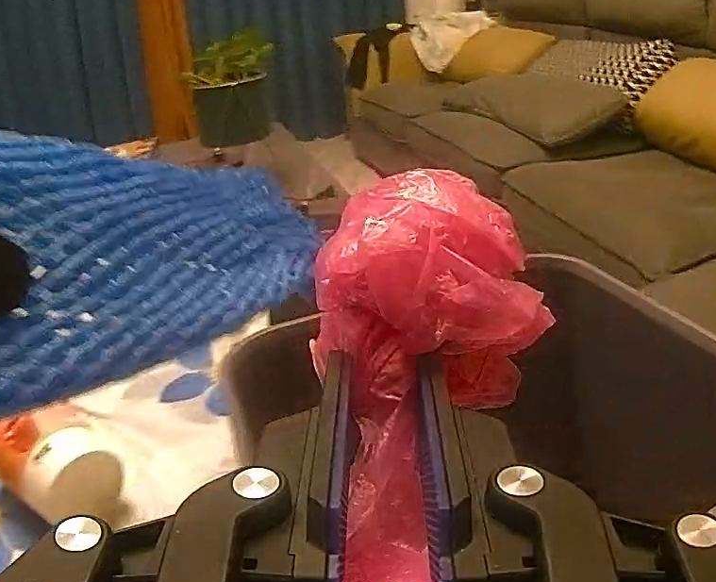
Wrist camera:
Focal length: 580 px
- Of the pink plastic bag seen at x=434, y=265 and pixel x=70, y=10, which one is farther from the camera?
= pixel x=70, y=10
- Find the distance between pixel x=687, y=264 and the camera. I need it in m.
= 1.02
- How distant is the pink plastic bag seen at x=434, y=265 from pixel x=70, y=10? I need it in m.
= 3.32
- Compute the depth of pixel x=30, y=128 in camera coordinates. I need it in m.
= 2.82
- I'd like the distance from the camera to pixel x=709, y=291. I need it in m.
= 0.85
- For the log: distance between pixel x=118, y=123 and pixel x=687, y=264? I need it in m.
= 2.94
